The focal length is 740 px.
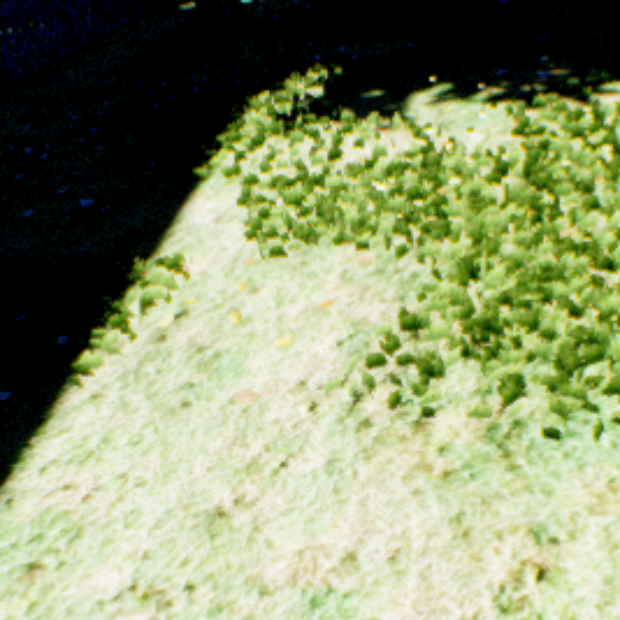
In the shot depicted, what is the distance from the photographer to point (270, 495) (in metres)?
2.41

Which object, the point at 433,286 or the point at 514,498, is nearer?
the point at 514,498

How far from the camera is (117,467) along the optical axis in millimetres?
2712

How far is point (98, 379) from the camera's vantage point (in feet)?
11.0

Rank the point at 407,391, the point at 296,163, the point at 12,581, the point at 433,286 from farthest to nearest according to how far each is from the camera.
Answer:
the point at 296,163 > the point at 433,286 > the point at 407,391 > the point at 12,581

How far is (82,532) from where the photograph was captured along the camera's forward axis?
240cm

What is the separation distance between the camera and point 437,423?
261 centimetres

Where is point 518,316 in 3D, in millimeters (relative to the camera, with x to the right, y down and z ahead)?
(870, 51, 3161)

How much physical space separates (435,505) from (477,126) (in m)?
4.18

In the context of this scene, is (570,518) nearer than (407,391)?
Yes

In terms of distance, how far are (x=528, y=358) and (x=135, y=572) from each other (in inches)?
64.7

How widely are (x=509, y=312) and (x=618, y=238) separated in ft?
2.84

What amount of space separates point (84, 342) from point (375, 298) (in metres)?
1.43

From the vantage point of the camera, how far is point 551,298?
3.19 metres

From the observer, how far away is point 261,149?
644 centimetres

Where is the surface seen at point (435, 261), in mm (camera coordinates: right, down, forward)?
(626, -214, 3849)

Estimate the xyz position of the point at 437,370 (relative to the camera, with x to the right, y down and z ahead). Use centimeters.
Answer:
(49, 25, 285)

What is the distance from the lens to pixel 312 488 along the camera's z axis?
241 centimetres

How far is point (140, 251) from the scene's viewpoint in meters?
4.78

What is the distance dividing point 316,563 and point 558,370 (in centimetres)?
119

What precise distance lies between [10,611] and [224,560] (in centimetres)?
67

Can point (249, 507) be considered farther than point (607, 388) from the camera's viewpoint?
No

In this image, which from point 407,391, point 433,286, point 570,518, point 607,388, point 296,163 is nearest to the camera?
point 570,518
